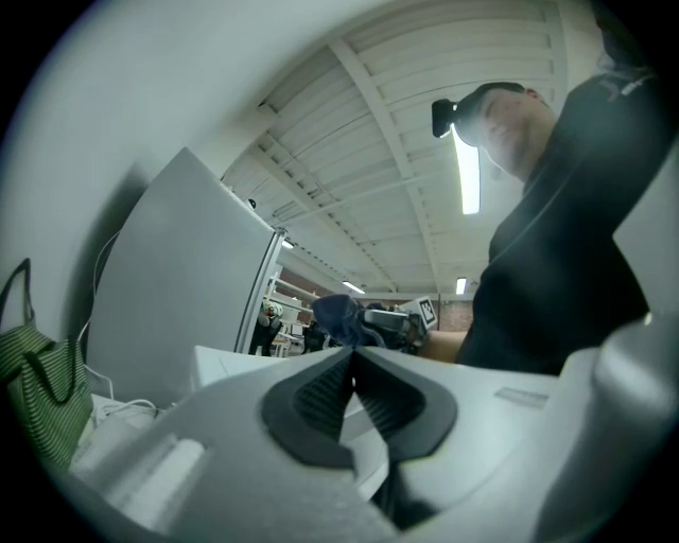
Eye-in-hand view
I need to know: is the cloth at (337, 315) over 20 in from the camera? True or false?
False
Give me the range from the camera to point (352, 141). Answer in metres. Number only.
1.465
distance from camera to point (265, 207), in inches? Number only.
108.0
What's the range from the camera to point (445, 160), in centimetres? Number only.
138.2
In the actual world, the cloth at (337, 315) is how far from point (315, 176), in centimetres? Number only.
225.2
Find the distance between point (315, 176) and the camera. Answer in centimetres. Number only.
201.9
